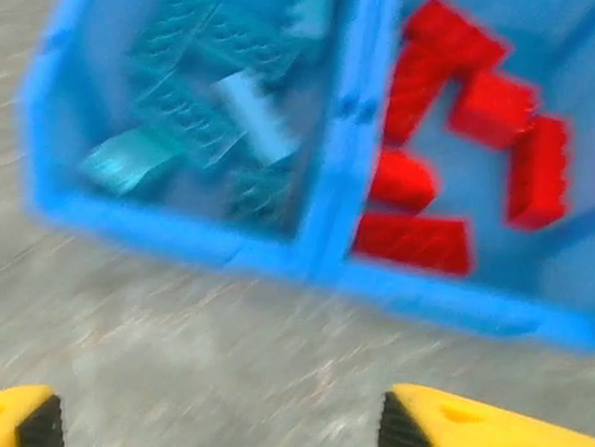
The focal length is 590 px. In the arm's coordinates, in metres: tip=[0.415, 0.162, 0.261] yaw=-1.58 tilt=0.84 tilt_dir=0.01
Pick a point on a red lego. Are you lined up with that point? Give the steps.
Red lego: pixel (537, 158)
Where the gripper would land, going straight down: (231, 424)
Offset right in the picture: about 0.181 m
Offset up in the picture: about 0.144 m
Picture right, in the arm's axes = (cos(yaw), sin(yaw)) = (cos(-1.58), sin(-1.58)) = (-0.009, -1.000)
Picture up, in the arm's axes = (-sin(yaw), cos(yaw)) = (1.000, -0.009)
Move = offset right * picture right + offset up * picture up = 0.181 * (-0.009, -1.000) + 0.144 * (1.000, -0.009) = (0.142, -0.182) m
Target = tip + move = (0.415, 0.162) + (0.142, -0.182) = (0.557, -0.020) m
Length of the move = sqrt(0.142^2 + (-0.182)^2) = 0.231 m
Lined up (within 0.02 m)? 0.231 >= 0.02, so no
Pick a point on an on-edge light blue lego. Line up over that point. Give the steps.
On-edge light blue lego: pixel (251, 108)
Where the gripper would land, going straight down: (231, 424)
Offset right in the picture: about 0.013 m
Offset up in the picture: about 0.175 m
Picture right, in the arm's axes = (cos(yaw), sin(yaw)) = (cos(-1.58), sin(-1.58)) = (-0.009, -1.000)
Picture up, in the arm's axes = (-sin(yaw), cos(yaw)) = (1.000, -0.009)
Move = offset right * picture right + offset up * picture up = 0.013 * (-0.009, -1.000) + 0.175 * (1.000, -0.009) = (0.175, -0.015) m
Target = tip + move = (0.415, 0.162) + (0.175, -0.015) = (0.590, 0.147) m
Length of the move = sqrt(0.175^2 + (-0.015)^2) = 0.176 m
Lined up already (within 0.02 m)? 0.176 >= 0.02, so no
